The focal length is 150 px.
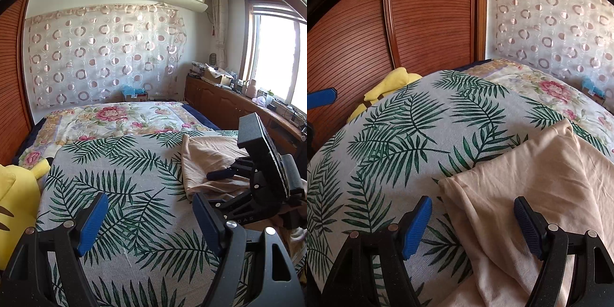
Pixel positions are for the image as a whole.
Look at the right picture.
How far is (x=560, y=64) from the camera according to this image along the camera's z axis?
1219mm

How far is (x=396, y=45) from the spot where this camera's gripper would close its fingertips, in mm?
857

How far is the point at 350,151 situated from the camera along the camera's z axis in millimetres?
202

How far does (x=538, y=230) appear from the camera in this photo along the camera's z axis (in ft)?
0.241

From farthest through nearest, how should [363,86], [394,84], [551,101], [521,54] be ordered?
[521,54]
[551,101]
[363,86]
[394,84]

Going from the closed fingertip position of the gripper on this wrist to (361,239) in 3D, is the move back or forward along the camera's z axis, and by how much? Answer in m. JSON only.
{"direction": "back", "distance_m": 0.061}

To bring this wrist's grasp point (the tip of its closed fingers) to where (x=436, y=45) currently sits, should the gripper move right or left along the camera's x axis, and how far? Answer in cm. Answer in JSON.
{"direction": "left", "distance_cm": 17.9}

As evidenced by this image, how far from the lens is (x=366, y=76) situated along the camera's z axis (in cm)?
58.1

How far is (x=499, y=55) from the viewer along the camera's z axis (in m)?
1.705

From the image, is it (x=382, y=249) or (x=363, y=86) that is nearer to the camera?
(x=382, y=249)

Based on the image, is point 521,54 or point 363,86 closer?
point 363,86

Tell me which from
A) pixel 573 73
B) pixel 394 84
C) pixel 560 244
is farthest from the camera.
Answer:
pixel 573 73

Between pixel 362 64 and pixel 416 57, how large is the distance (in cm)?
34.3

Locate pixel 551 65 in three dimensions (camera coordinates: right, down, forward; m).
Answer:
(1.040, -1.076, 1.310)

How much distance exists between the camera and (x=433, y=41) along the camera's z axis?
2.428 ft

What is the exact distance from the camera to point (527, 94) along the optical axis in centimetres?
76.3

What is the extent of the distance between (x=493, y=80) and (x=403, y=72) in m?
0.579

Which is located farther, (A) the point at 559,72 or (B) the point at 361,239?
(A) the point at 559,72

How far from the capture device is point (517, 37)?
134.5cm

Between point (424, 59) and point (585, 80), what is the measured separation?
5.360ft

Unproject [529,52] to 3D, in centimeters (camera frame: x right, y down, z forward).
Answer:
(80.5, -127.2, 139.0)

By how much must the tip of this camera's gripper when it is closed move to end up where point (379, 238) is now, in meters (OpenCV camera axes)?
(-0.062, 0.007, -0.057)

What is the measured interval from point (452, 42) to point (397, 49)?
429mm

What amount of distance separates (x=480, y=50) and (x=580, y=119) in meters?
1.021

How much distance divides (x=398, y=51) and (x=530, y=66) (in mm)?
1595

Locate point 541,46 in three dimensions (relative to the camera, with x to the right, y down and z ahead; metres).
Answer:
(0.908, -1.290, 1.225)

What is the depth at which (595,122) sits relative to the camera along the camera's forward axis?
2.055 ft
